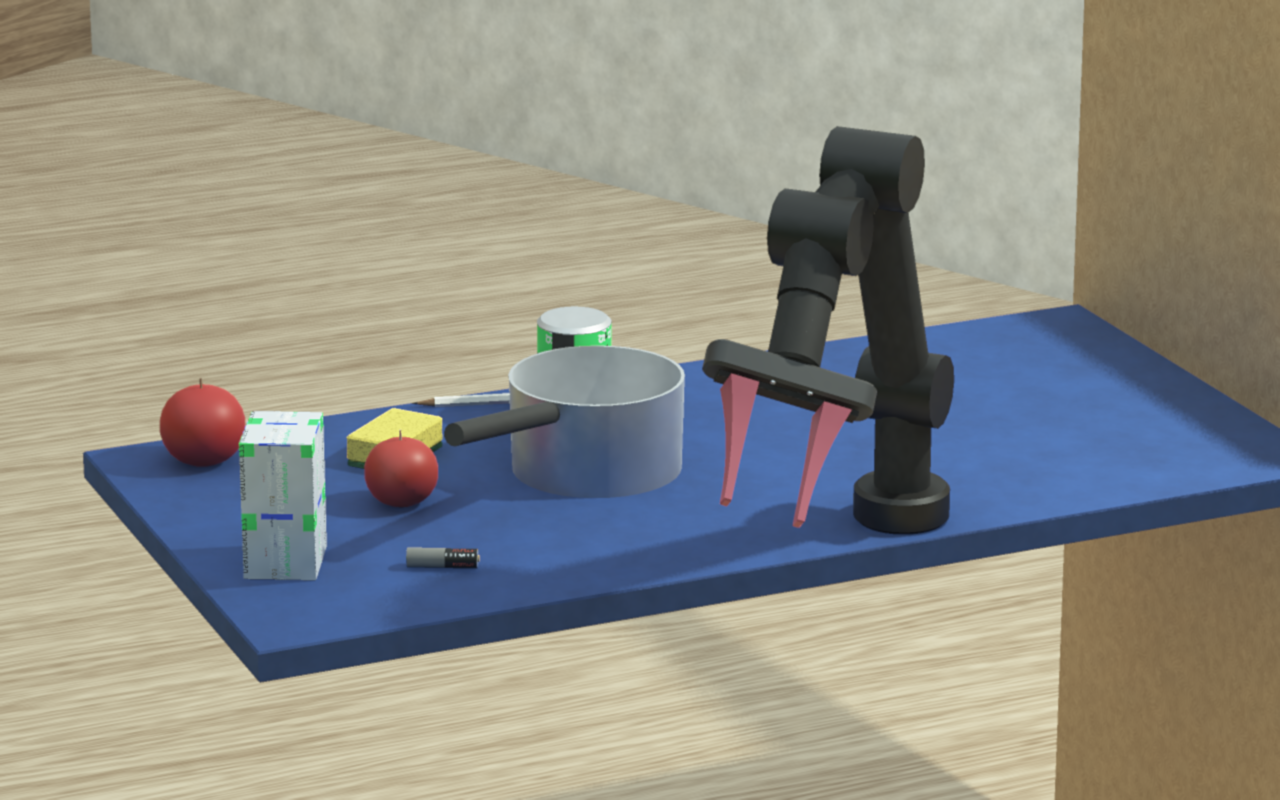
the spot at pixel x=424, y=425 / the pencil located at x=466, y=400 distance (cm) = 14
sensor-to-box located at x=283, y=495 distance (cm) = 386
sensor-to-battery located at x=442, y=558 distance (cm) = 391
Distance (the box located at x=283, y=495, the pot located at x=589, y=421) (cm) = 34
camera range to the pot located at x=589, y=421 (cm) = 405
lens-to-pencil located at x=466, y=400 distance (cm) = 431
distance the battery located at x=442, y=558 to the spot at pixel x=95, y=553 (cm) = 186
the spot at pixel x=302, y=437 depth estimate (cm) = 386
